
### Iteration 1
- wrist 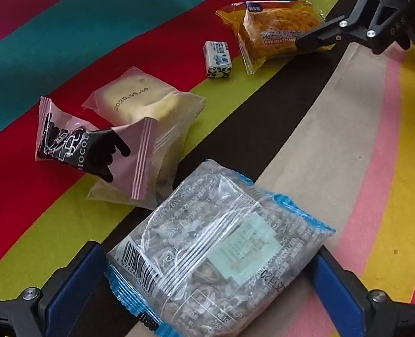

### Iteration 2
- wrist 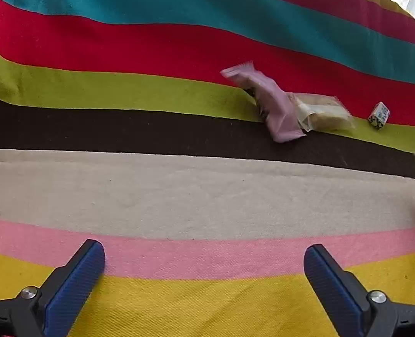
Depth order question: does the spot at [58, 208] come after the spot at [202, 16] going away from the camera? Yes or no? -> no
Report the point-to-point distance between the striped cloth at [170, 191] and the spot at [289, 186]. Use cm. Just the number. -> 8.0
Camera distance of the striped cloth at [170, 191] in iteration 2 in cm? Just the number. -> 14.0
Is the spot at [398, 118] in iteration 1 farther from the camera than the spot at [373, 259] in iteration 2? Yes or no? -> yes
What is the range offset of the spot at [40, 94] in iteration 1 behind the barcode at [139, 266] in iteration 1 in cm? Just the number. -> 2.9
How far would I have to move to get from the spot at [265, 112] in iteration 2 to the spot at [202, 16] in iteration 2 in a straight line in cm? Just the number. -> 12.3
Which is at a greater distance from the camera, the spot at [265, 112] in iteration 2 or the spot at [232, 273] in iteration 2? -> spot at [265, 112] in iteration 2
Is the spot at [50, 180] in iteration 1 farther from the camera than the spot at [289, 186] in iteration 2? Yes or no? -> no
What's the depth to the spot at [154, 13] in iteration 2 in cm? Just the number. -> 20.0
